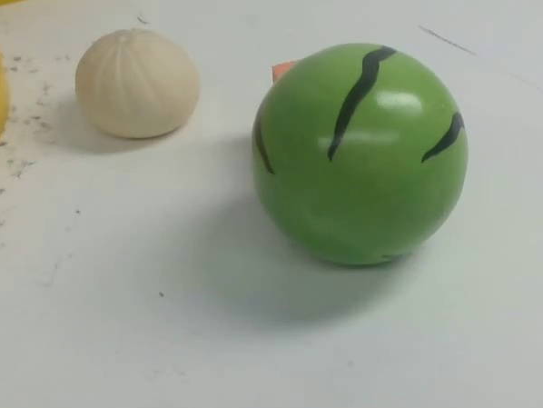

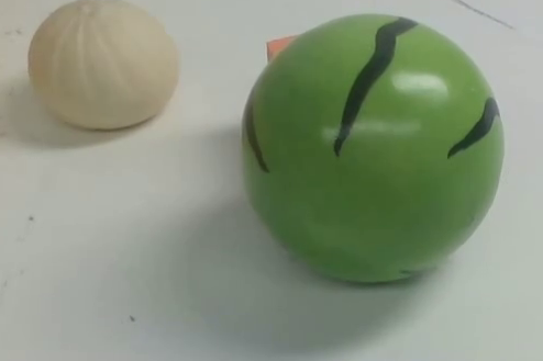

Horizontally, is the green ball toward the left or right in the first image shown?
Right
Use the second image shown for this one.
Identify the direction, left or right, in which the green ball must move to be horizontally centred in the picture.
Left
